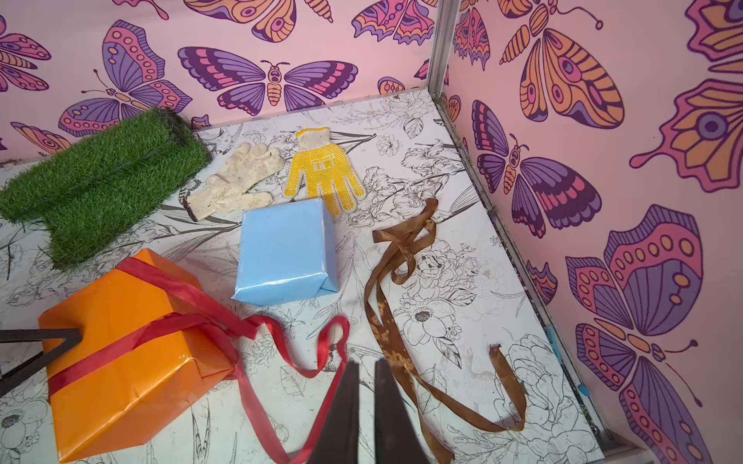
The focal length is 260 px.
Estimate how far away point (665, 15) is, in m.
0.226
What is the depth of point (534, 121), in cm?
39.5
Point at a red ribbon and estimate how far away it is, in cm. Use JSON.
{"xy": [215, 319], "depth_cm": 37.5}
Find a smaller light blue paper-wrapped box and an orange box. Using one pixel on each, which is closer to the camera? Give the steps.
Smaller light blue paper-wrapped box: pixel (287, 268), depth: about 37.4 cm
Orange box: pixel (112, 410), depth: about 28.0 cm
Depths: 28.0 < 37.4
Closer: orange box
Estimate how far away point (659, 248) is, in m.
0.261
